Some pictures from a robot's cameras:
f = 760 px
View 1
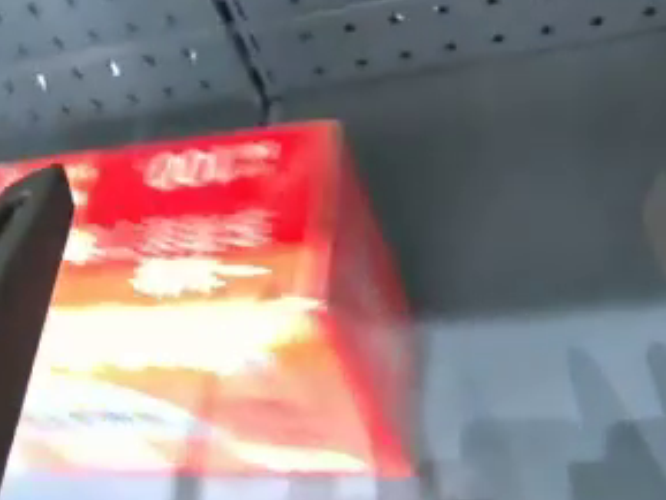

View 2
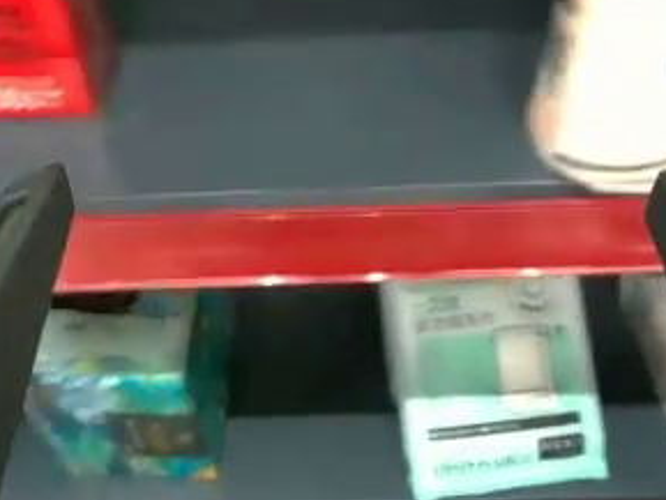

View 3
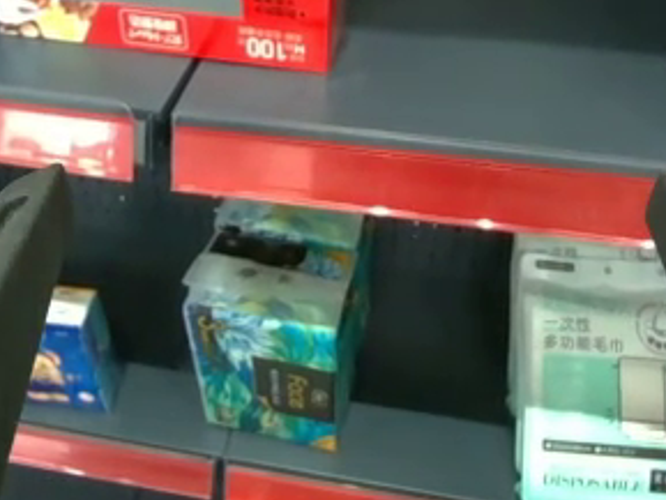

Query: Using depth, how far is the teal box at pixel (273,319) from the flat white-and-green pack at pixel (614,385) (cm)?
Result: The Euclidean distance from the teal box at pixel (273,319) to the flat white-and-green pack at pixel (614,385) measures 32.4 centimeters.
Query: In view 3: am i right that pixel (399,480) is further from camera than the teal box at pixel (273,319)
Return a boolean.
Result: true
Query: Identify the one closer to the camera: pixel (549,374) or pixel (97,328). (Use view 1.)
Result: When pixel (549,374) and pixel (97,328) are compared by distance to the camera, the closer is pixel (97,328).
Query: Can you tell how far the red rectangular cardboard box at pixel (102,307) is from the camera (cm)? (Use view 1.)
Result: Seen from the camera, the red rectangular cardboard box at pixel (102,307) lies at a depth of 22.7 centimeters.
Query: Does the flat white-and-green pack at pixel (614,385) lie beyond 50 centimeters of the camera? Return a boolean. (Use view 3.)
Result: true
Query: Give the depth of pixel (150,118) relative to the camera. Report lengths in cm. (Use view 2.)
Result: Pixel (150,118) appears at a camera distance of 40.0 centimeters.
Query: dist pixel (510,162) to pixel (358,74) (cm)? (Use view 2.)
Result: Straight-line distance, pixel (510,162) to pixel (358,74): 10.3 centimeters.
